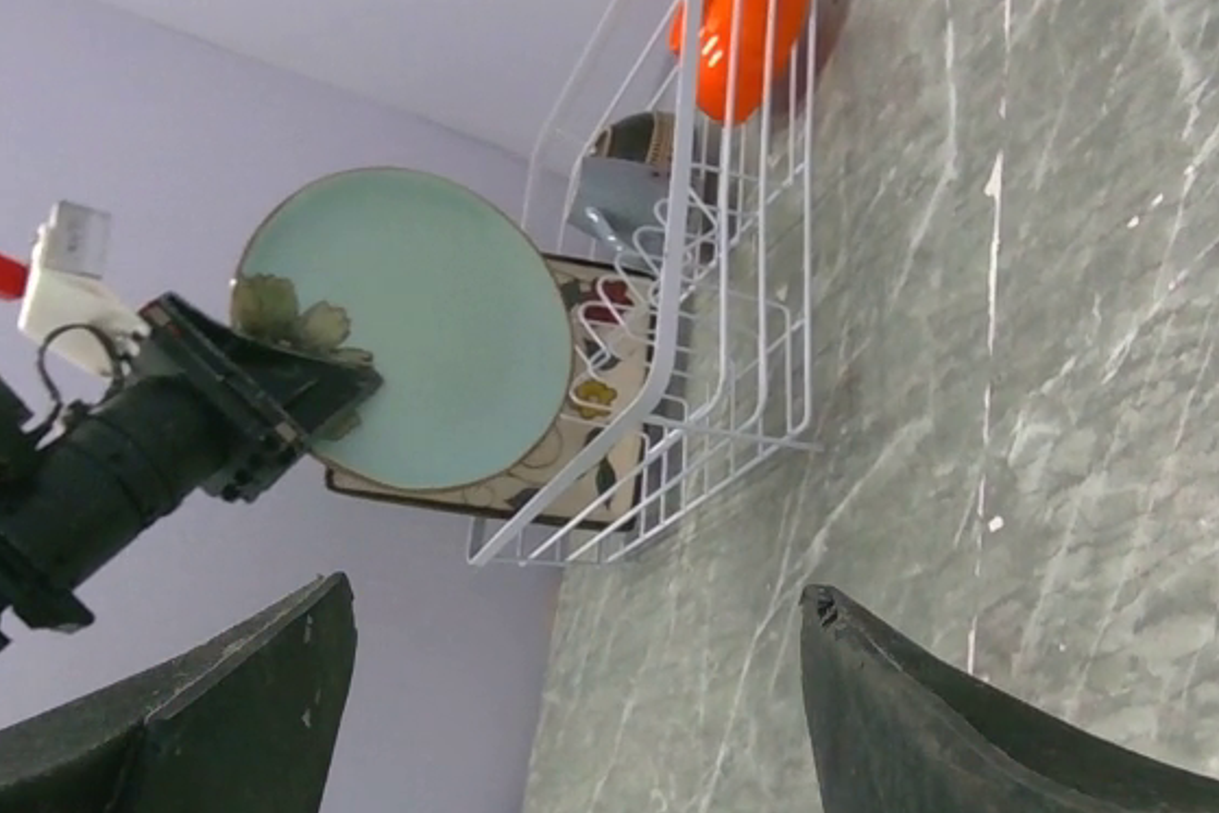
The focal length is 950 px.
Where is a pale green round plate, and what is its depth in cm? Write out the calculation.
Location: (389, 245)
Edge pixels: (352, 171), (481, 481)
Size in pixels = sqrt((481 - 352)**2 + (481 - 171)**2) = 336 px
True size ~ 19.2 cm
Distance from the camera = focal length * true size / size in pixels = 950 * 19.2 / 336 = 54.3 cm
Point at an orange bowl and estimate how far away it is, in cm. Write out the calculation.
Location: (773, 11)
Edge pixels: (699, 37), (794, 47)
Size in pixels = sqrt((794 - 699)**2 + (47 - 37)**2) = 96 px
True size ~ 6.5 cm
Distance from the camera = focal length * true size / size in pixels = 950 * 6.5 / 96 = 64.3 cm
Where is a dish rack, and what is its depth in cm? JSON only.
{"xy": [742, 181], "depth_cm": 68.5}
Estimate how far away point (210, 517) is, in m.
0.799
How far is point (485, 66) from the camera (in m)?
0.844
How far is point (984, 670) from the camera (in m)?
0.357
